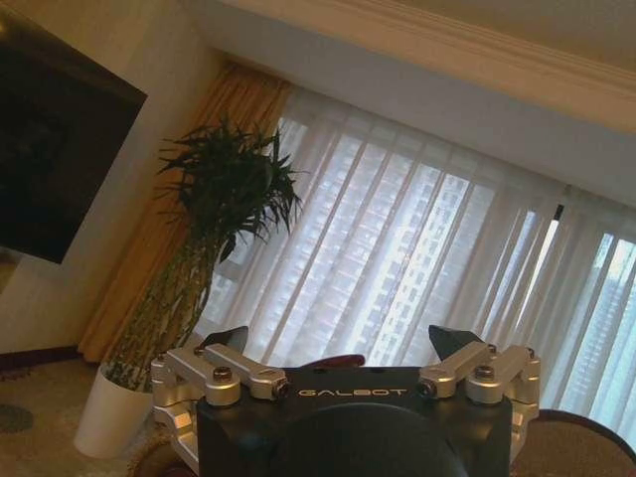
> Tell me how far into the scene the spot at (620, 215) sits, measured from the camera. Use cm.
The depth is 240.9 centimeters.
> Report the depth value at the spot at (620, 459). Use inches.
It's roughly 63.8 inches from the lens.
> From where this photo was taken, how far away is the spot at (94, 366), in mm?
That's 2500 millimeters.
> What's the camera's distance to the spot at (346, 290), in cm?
Depth: 250.4 centimeters.
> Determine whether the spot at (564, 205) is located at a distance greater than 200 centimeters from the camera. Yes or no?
yes
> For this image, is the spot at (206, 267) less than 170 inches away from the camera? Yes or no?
yes
